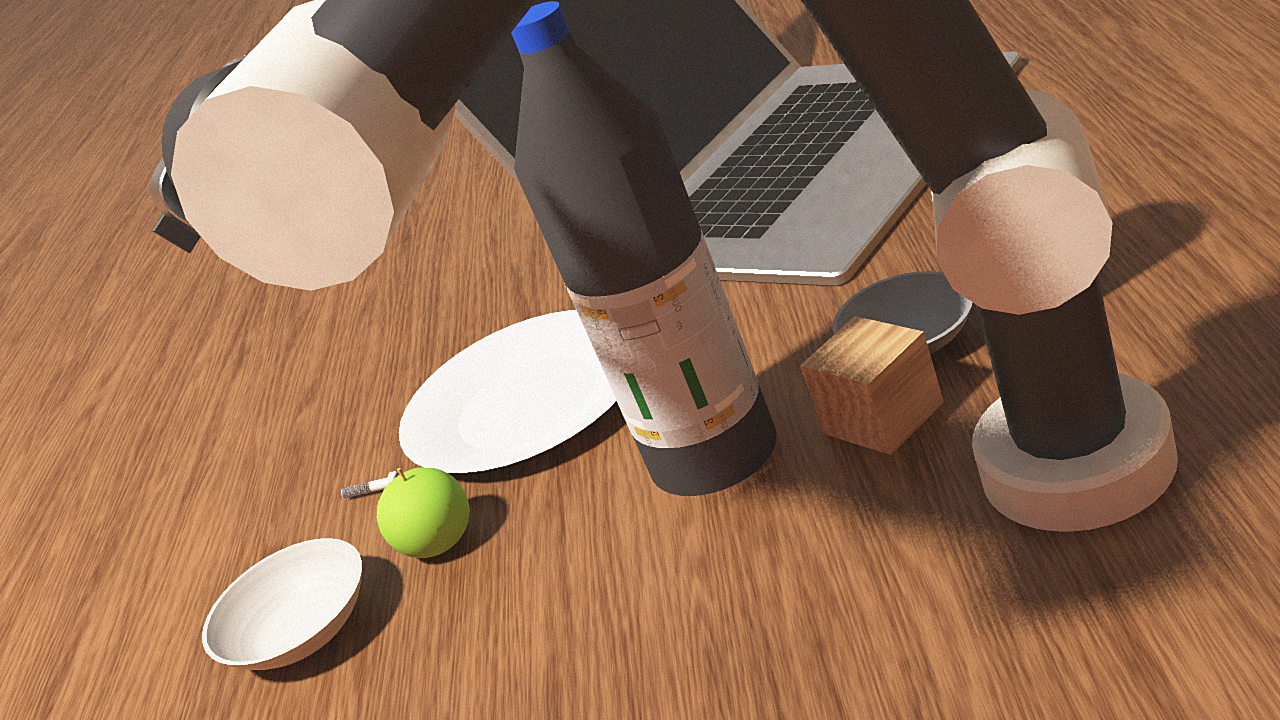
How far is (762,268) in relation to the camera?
3.409 feet

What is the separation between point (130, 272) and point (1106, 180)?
43.44 inches

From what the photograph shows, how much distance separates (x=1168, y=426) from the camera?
0.710 metres

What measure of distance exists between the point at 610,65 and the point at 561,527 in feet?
1.668

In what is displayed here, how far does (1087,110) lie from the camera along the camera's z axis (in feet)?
3.576

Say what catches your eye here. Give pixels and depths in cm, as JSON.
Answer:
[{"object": "bowl", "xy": [284, 606], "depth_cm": 90.5}, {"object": "plate", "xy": [507, 397], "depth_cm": 103.0}]

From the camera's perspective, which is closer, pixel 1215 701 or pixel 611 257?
pixel 1215 701

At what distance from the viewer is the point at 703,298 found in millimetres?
796

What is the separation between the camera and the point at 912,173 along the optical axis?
1080 millimetres

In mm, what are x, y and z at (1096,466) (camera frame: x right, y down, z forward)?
(236, 55, 700)

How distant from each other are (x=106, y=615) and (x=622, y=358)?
0.457m

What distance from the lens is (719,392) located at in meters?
0.820

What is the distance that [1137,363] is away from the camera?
81.1cm

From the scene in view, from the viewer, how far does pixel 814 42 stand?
4.652ft

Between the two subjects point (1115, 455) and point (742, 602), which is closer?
point (1115, 455)

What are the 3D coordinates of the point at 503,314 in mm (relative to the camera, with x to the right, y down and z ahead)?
(-117, -39, 1155)

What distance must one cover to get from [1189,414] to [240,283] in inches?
39.17

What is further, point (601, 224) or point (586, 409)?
point (586, 409)
